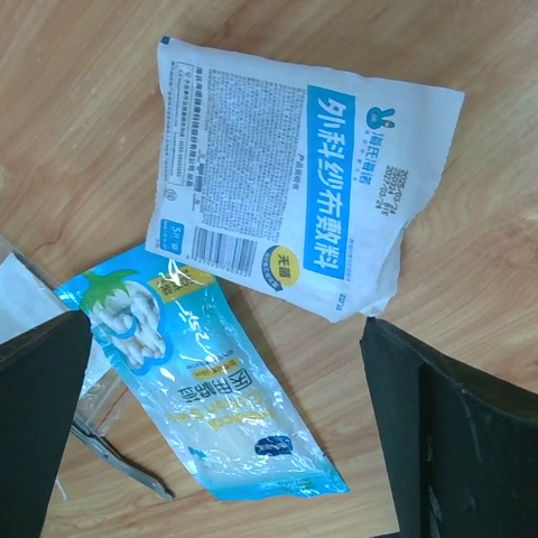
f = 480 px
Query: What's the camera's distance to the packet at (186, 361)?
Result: Approximately 245 millimetres.
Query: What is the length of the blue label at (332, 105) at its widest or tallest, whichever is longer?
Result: Approximately 71 millimetres.
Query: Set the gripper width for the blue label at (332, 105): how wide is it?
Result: Approximately 16 millimetres.
